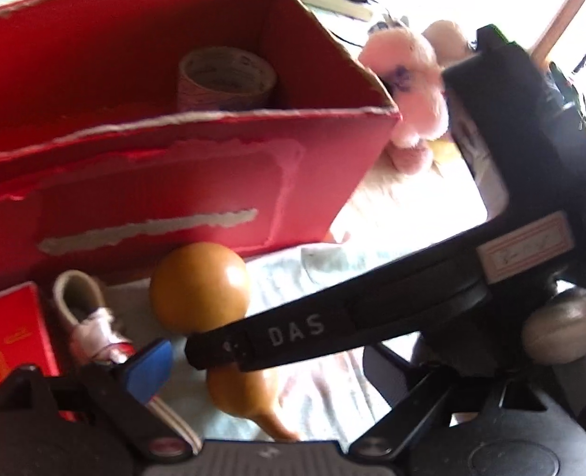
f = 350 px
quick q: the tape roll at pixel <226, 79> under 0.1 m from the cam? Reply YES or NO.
NO.
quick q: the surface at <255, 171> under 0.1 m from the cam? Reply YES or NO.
NO.
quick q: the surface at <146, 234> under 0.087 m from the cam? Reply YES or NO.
NO.
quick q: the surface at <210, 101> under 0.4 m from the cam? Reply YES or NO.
YES.
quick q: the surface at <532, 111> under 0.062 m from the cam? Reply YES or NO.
NO.
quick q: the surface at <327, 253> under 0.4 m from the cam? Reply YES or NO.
YES.
